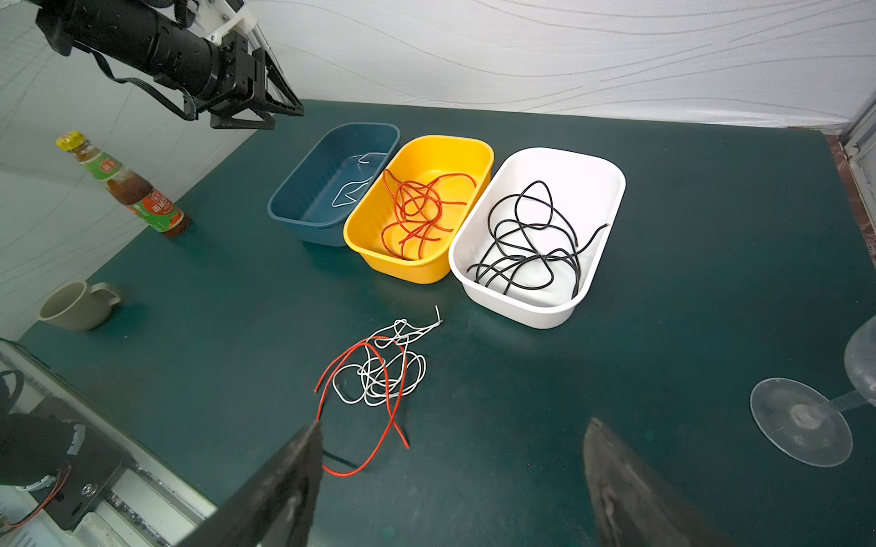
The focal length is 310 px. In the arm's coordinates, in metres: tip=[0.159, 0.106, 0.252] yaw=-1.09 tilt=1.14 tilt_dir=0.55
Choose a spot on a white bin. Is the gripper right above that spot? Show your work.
White bin: pixel (585, 181)
Going straight down, the gripper lands at: (489, 498)
Gap right in the image ≈ 0.171 m
Gap up in the image ≈ 0.354 m
Image right, in the arm's axes = (cos(yaw), sin(yaw)) = (cos(-1.09), sin(-1.09)) = (0.462, -0.887)
Image up, in the arm's axes = (-sin(yaw), cos(yaw)) = (0.887, 0.462)
Move = gap right × image right + gap up × image up = 0.171 × (0.462, -0.887) + 0.354 × (0.887, 0.462) = (0.393, 0.012) m
Goal = tip + move = (0.159, 0.106) + (0.393, 0.012) = (0.552, 0.118) m
Length of the move = √(0.393² + 0.012²) = 0.393 m
Lined up (within 0.02 m)? 0.393 ≥ 0.02, so no
